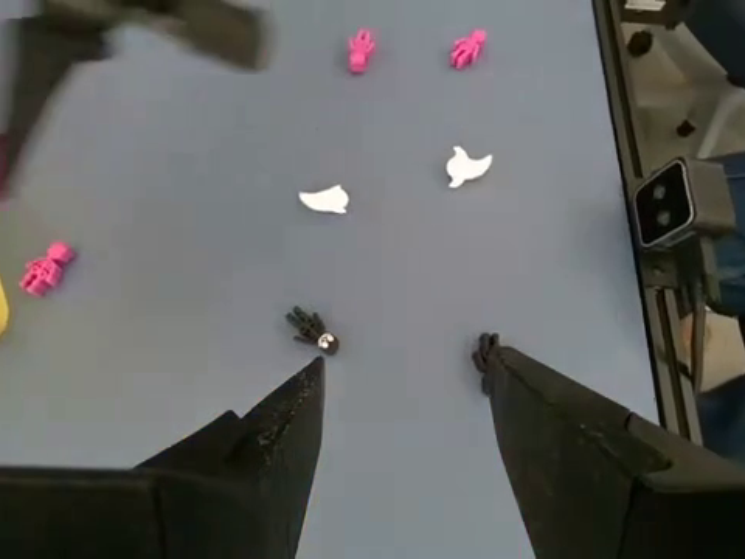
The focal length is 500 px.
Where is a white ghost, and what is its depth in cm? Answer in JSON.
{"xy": [466, 168], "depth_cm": 33.2}
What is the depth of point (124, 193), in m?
0.32
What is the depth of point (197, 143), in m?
0.34
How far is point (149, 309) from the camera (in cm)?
29.4
